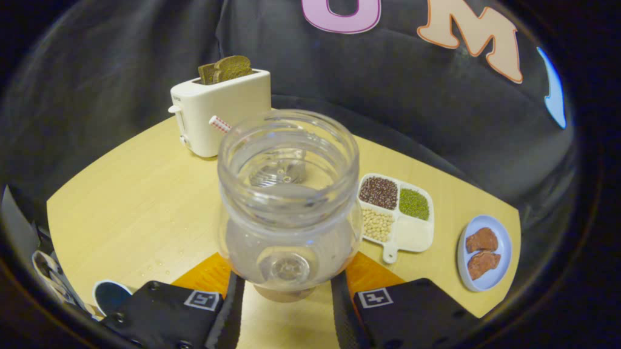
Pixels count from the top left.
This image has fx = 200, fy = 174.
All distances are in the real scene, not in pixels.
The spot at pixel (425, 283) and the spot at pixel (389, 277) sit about 0.024 meters from each other.
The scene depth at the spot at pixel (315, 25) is 0.445 meters.
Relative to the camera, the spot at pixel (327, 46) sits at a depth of 0.486 meters.
